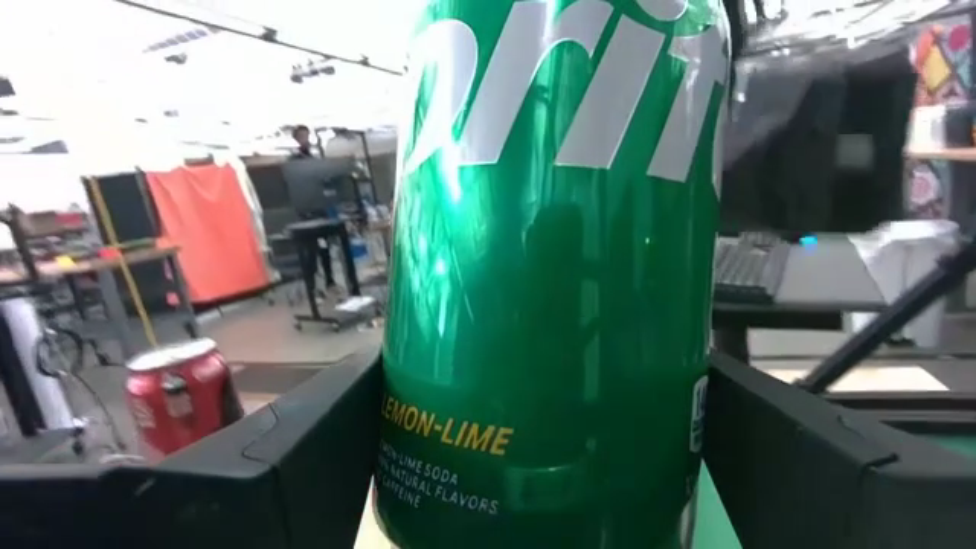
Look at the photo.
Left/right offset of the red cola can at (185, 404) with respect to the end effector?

left by 211 mm

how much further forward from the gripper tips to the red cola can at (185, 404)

175 mm

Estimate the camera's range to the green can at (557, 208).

75 mm

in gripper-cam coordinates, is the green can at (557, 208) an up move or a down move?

up

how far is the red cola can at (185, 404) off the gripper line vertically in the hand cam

down by 131 mm

